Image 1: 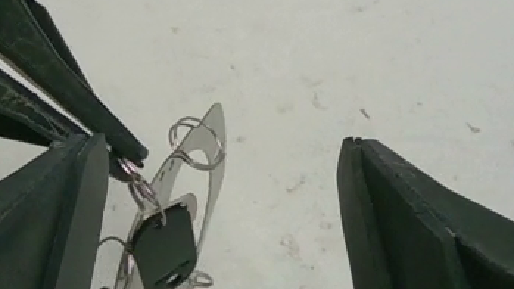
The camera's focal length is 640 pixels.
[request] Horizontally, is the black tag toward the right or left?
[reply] Left.
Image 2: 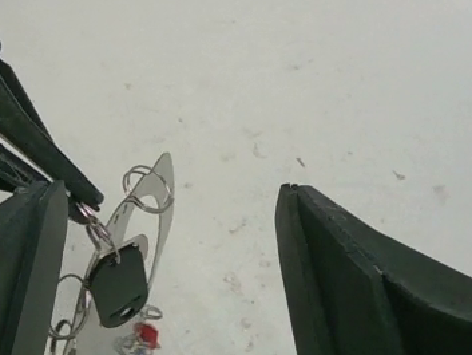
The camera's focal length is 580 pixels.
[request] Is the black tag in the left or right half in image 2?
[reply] Left.
